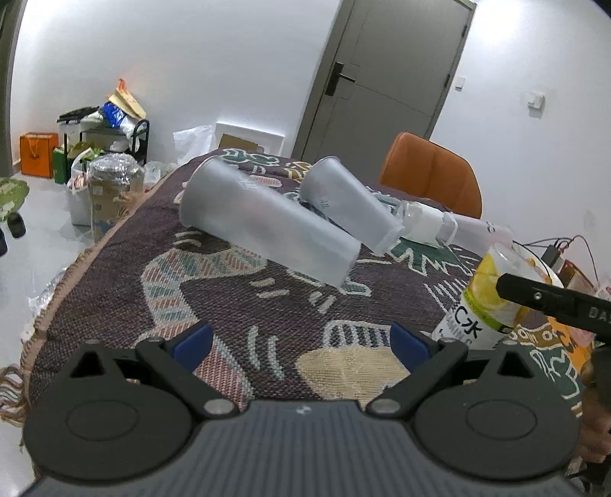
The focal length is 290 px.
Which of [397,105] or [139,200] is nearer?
[139,200]

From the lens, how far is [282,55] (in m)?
1.371

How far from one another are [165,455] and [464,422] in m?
0.063

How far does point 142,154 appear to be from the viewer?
1.534 metres

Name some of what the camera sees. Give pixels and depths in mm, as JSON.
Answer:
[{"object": "patterned cloth", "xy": [115, 306], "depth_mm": 192}]

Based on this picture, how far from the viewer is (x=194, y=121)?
1.556 m

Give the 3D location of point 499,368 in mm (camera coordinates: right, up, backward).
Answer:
(60, -34, -67)

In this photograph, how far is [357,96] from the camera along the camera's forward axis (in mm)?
1547

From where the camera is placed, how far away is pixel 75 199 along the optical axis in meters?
1.091

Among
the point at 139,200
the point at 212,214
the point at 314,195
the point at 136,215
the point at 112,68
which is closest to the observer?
the point at 212,214

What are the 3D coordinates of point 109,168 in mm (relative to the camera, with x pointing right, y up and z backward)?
(-848, 381, -993)

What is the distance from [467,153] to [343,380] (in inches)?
62.12

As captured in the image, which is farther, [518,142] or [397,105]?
[397,105]

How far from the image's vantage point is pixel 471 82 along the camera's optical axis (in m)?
1.271

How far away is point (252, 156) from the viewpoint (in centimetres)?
56.8

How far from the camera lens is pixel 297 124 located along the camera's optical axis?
163.3 centimetres

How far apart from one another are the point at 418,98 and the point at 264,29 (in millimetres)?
1068

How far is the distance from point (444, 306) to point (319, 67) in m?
1.621
